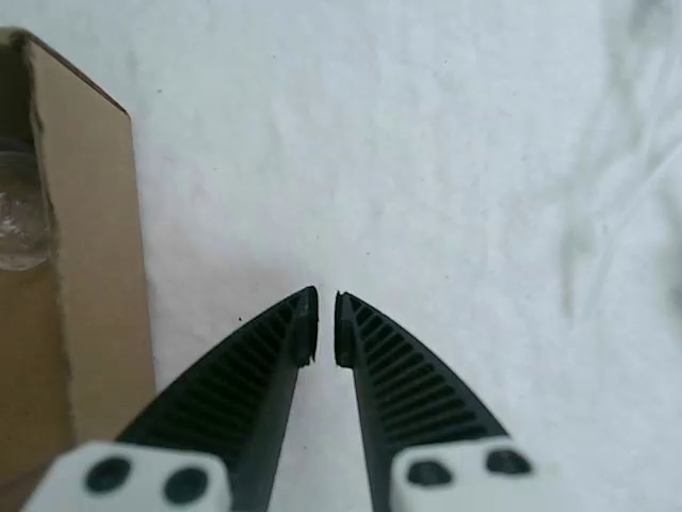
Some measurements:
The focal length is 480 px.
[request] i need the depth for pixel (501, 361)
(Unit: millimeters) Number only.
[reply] 158
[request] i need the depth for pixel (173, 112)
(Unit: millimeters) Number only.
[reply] 165
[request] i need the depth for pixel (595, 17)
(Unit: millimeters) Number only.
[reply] 168
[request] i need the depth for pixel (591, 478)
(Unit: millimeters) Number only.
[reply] 155
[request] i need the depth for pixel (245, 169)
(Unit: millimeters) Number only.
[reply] 163
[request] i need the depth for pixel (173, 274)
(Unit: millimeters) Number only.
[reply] 159
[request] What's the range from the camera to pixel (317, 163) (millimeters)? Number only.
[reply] 163
